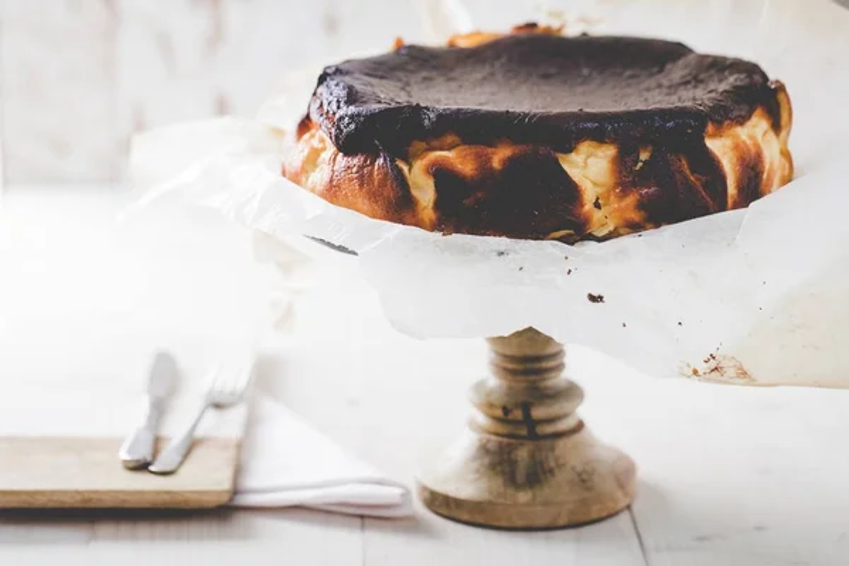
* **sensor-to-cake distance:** 0.982 m
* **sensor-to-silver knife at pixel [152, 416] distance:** 1.105 m
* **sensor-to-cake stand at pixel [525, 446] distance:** 1.071 m
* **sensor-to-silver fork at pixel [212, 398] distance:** 1.123 m
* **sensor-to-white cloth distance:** 1.064 m
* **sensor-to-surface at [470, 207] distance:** 0.989 m
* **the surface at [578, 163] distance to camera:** 0.986 m
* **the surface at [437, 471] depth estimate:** 1.079 m
